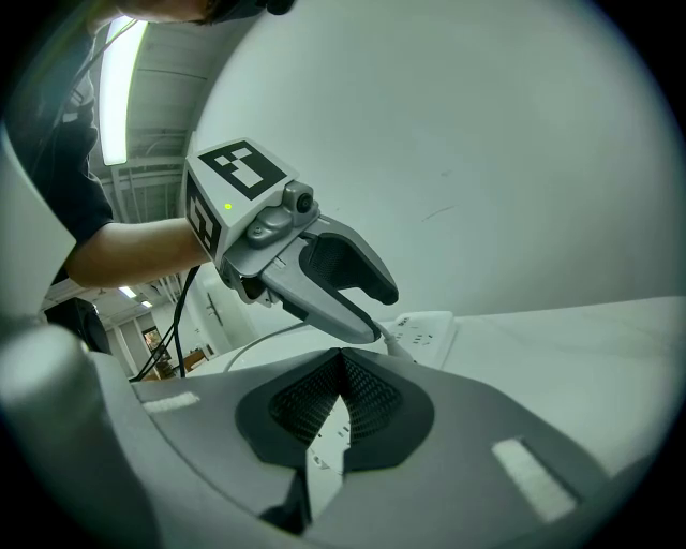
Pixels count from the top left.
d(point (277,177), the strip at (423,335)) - 23.8 cm
